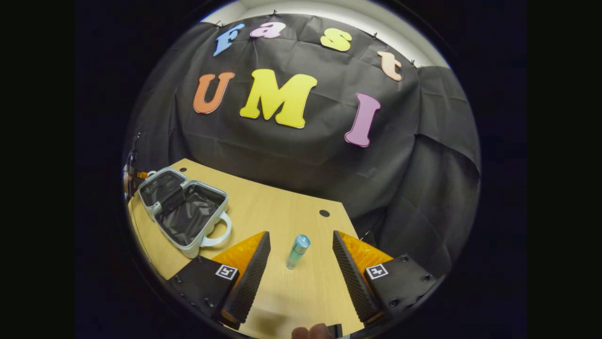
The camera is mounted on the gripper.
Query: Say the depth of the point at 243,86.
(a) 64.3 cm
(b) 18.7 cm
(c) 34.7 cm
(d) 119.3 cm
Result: a
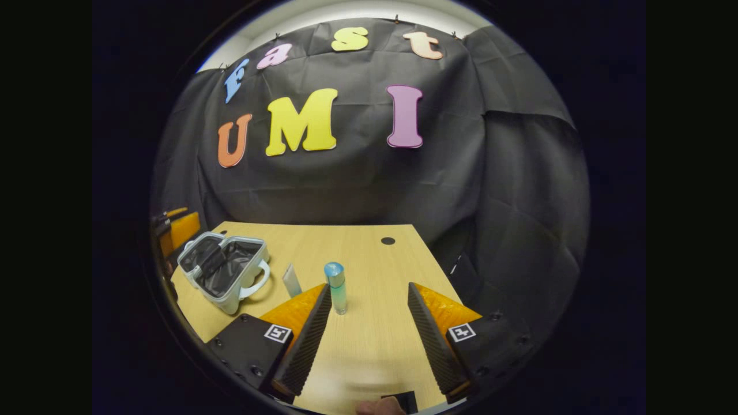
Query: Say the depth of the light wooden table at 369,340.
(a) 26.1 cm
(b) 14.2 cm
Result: a
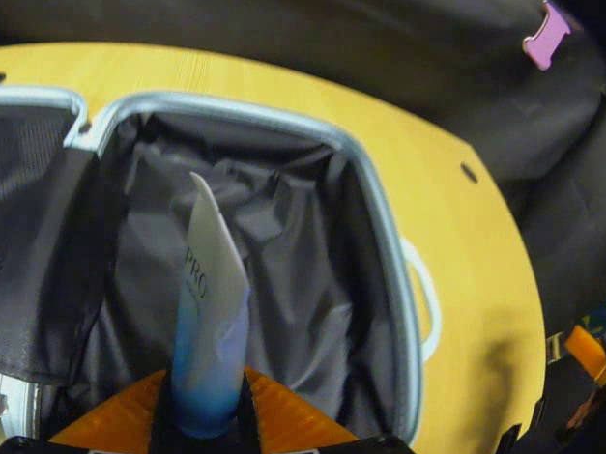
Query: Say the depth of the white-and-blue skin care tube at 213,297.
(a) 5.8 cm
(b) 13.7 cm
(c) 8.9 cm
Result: c
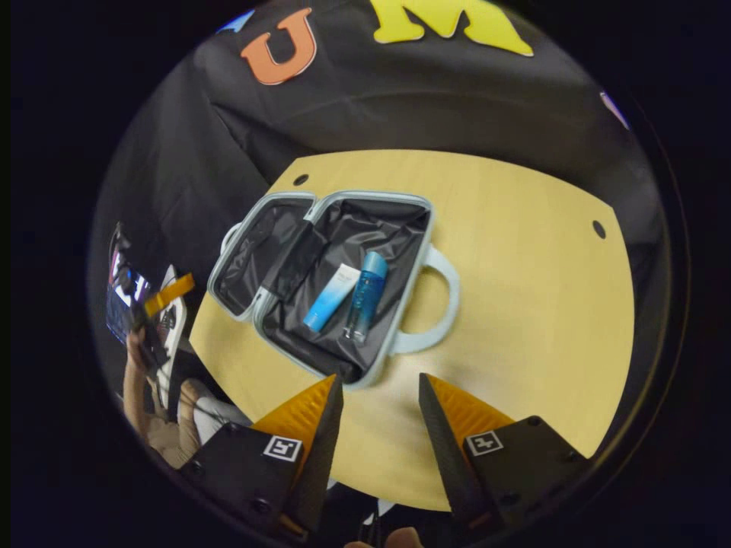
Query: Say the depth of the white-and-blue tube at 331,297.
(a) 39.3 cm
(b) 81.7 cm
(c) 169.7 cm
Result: a
